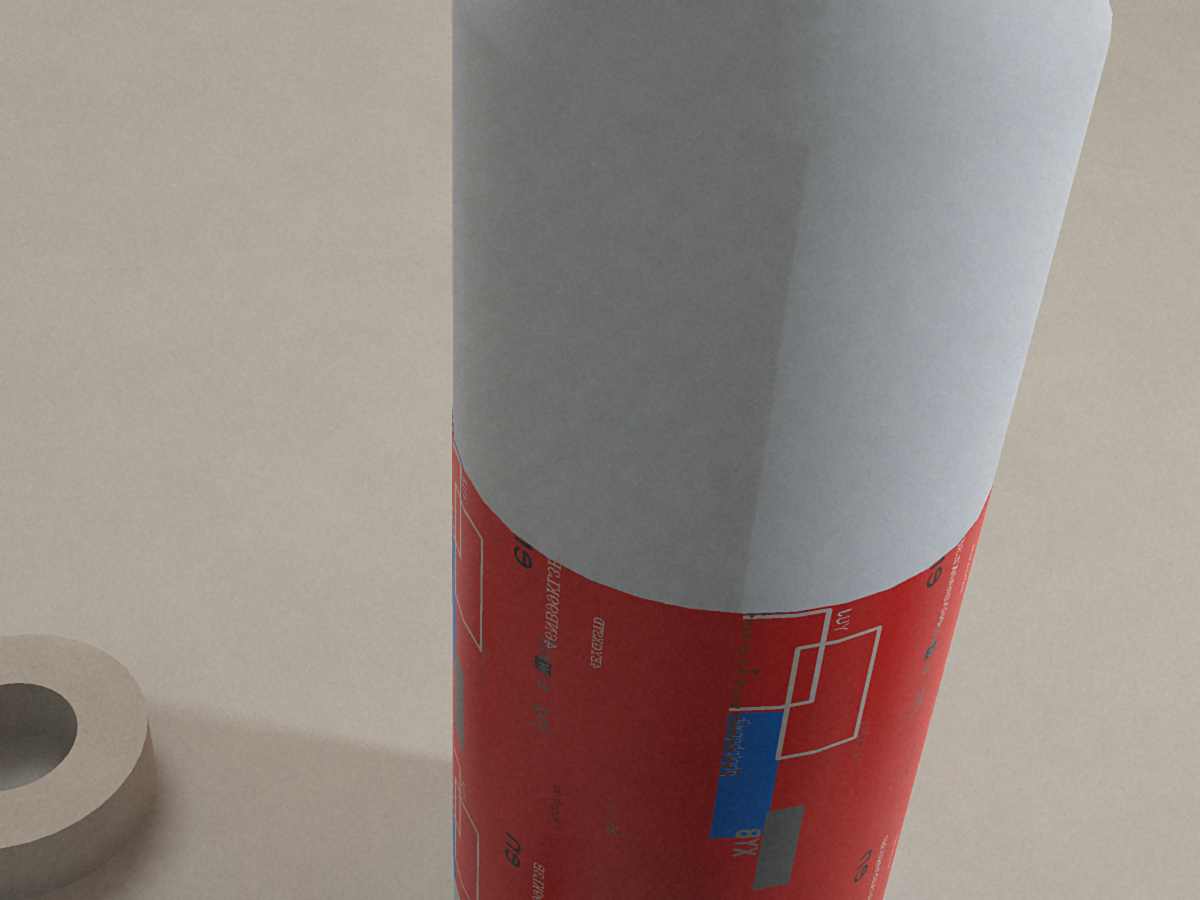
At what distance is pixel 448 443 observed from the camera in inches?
20.32

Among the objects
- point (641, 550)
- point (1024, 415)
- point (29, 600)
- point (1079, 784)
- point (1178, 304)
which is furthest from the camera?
point (1178, 304)

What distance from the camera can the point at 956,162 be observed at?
20.9cm

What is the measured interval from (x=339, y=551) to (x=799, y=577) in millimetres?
251

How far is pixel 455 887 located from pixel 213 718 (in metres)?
0.104

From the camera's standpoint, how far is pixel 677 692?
0.265m

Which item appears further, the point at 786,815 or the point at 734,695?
the point at 786,815

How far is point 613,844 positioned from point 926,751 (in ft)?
0.540

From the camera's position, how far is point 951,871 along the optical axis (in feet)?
1.344

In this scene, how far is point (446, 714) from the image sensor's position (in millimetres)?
438

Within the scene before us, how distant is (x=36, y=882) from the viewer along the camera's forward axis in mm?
389

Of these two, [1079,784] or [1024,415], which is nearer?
[1079,784]

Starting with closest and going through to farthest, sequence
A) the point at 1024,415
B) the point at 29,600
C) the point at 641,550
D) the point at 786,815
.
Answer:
the point at 641,550
the point at 786,815
the point at 29,600
the point at 1024,415

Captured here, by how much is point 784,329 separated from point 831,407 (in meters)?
0.015

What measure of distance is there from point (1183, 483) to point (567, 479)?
325 millimetres

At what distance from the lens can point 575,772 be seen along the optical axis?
11.23 inches

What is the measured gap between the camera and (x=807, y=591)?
0.252 metres

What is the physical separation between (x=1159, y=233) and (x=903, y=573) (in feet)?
1.334

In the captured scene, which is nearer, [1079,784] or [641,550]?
[641,550]

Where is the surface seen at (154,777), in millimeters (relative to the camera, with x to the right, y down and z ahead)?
(-105, 77, 414)

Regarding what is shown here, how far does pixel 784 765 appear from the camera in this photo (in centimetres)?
27.8

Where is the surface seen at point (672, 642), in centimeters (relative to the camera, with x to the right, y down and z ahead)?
(1.1, 2.8, 25.9)

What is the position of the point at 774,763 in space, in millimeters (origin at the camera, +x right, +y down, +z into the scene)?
(27, 49, 276)
